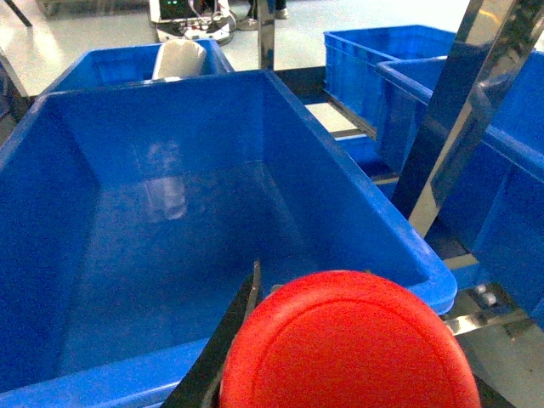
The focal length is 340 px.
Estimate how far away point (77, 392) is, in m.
0.17
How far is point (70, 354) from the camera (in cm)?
36.8
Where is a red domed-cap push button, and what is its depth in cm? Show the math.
Position in the image: (348, 341)
Endpoints: (233, 339), (455, 339)
Size in pixels = 455 - 233 = 222 px
Actual size ≈ 3.9 cm
Depth = focal length · actual size / size in pixels = 340 · 3.9 / 222 = 6.0 cm
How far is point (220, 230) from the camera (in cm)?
51.9
